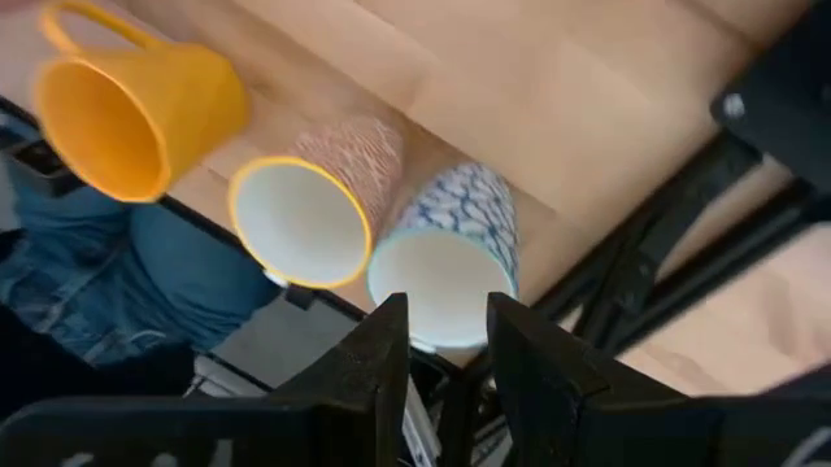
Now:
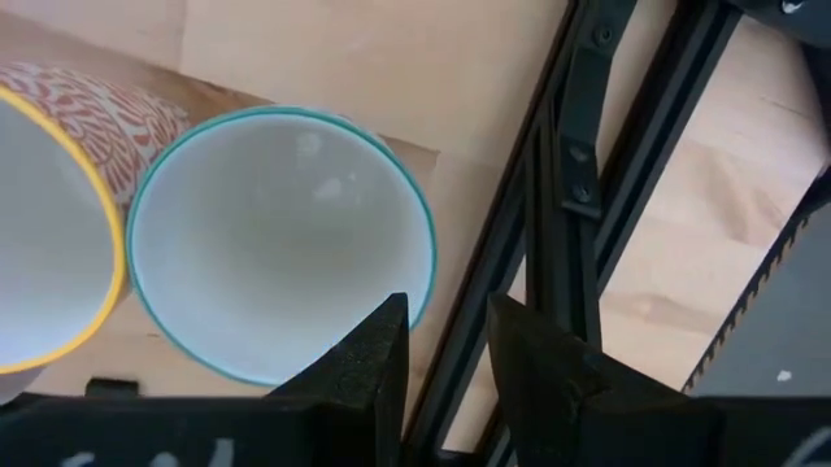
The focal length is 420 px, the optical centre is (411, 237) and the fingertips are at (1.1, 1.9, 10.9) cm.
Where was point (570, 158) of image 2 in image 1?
[636, 269]
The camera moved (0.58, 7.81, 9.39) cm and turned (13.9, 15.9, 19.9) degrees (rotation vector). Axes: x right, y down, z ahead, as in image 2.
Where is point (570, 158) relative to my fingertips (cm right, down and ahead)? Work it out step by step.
Match in image 1: (636, 269)
Lens distortion: small
With the camera's turn undone = (636, 269) rotated by (-13.9, -15.9, -19.9) degrees = (522, 310)
Parallax in y = 310 − 158 = 152 px
Pixels from centre = 310 − 237 = 73 px
Depth = (focal length × move down − pixels from centre × move ahead) / parallax = (420 × 7.81 − 73 × 9.39) / 152 = (3280.2 − 685.47) / 152 = 2594.73 / 152 = 17.1 cm
Right of the camera = (x − centre x) × depth / focal length = (570 − 411) × 17.1 / 420 = 6.5 cm
Down from the camera = (y − centre y) × depth / focal length = (158 − 237) × 17.1 / 420 = -3.2 cm
Offset = (right, down, depth) − fingertips = (6.5, -3.2, 17.1) − (1.1, 1.9, 10.9) = (5.4, -5.1, 6.2) cm
Between the fingers? no
